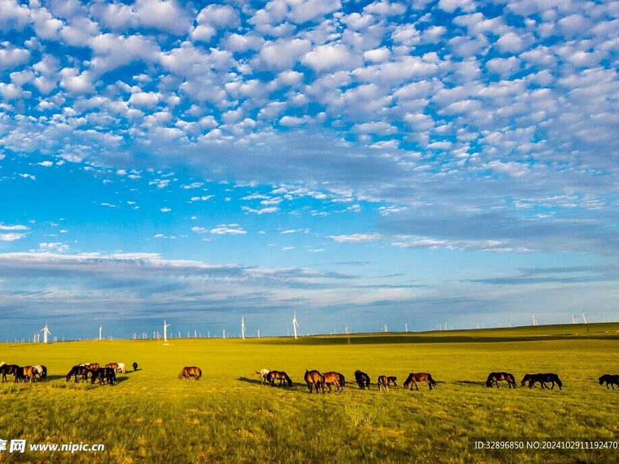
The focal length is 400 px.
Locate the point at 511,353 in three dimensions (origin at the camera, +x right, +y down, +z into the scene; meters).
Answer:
(36.56, 22.13, 73.25)

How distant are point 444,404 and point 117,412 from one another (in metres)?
16.7

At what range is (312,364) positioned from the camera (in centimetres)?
5385

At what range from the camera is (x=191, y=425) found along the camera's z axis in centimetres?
1764

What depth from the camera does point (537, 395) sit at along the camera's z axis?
25.2 m

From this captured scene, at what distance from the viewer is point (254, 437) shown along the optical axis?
53.5ft

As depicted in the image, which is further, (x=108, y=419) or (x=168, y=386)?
(x=168, y=386)

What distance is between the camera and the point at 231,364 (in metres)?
54.8

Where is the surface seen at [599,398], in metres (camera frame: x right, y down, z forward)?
(16.90, 9.75, 23.54)

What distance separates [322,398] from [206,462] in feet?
37.1

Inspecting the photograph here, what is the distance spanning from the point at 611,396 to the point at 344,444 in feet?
62.8

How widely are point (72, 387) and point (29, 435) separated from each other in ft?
39.6

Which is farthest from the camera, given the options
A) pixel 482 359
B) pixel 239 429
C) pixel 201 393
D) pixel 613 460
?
pixel 482 359

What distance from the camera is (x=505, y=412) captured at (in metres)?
20.0

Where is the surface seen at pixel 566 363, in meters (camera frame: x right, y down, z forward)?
(30.40, 15.63, 47.80)

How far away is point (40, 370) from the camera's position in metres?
30.0

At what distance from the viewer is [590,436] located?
51.7ft

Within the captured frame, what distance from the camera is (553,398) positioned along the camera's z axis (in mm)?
23672

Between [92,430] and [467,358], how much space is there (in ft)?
185

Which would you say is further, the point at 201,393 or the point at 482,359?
the point at 482,359

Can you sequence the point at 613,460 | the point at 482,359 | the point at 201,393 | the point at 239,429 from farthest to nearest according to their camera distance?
the point at 482,359 → the point at 201,393 → the point at 239,429 → the point at 613,460

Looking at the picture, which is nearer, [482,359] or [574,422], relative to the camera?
[574,422]

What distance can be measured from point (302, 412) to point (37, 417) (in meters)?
11.7
